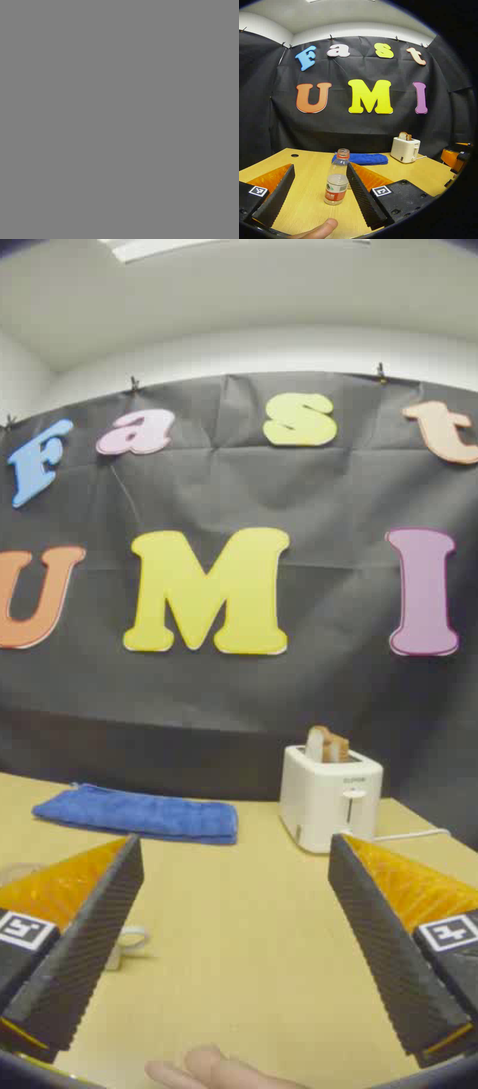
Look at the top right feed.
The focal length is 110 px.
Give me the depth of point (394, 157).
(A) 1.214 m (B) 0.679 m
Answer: (B) 0.679 m
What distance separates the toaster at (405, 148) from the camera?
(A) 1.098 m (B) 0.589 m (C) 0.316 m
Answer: (B) 0.589 m
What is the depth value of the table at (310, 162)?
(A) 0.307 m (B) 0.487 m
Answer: (B) 0.487 m
